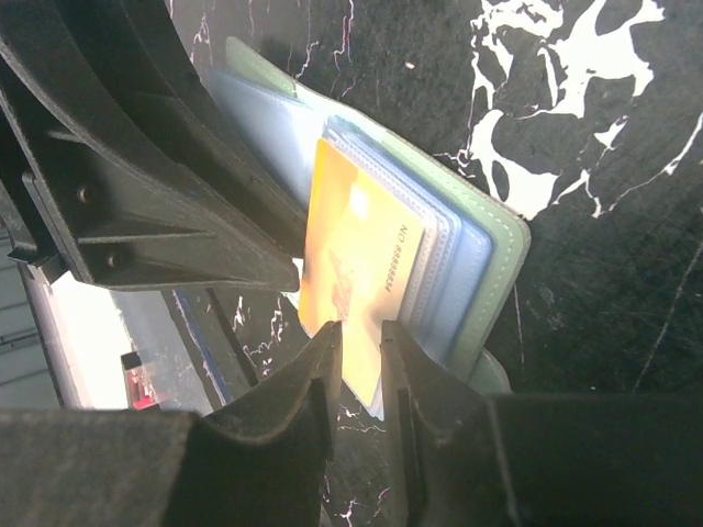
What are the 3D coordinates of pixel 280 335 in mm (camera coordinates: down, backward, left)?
(40, -265, 39)

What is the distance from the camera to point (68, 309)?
7.878 ft

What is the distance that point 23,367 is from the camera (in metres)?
2.190

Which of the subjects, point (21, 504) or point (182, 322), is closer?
point (21, 504)

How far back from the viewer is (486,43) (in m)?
0.111

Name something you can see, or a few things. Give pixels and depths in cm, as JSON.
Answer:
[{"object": "yellow card", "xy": [352, 242], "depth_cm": 15.4}]

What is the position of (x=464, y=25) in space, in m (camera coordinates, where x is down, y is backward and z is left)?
(-0.058, -0.114, -0.027)

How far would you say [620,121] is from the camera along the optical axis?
0.296 feet

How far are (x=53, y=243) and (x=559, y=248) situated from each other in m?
0.175

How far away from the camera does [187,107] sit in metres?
0.174

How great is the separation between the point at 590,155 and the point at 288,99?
10.6 cm

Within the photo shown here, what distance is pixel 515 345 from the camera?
0.416 ft

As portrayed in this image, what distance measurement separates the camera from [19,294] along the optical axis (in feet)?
7.834

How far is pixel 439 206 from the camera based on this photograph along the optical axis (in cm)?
12.3

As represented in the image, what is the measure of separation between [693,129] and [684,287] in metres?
0.029

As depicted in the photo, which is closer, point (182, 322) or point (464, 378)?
point (464, 378)

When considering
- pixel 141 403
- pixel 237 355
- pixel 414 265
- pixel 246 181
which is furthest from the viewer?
pixel 141 403

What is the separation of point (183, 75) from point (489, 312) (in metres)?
0.140
